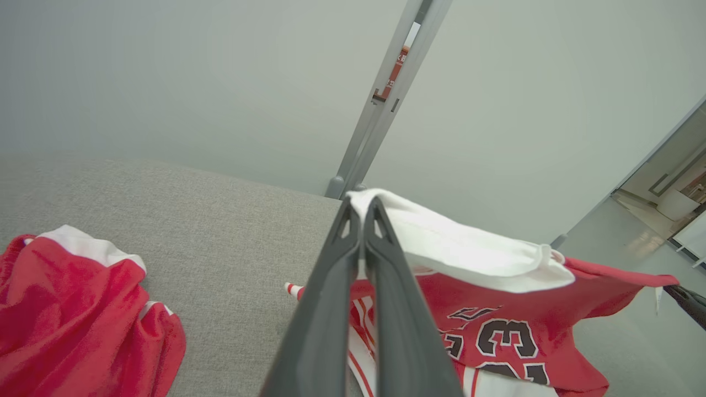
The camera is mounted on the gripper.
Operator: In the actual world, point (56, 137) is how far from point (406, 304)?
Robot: Straight line: 0.887 meters.
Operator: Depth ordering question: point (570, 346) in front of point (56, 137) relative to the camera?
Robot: Yes.
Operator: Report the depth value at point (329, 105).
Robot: About 0.648 meters.
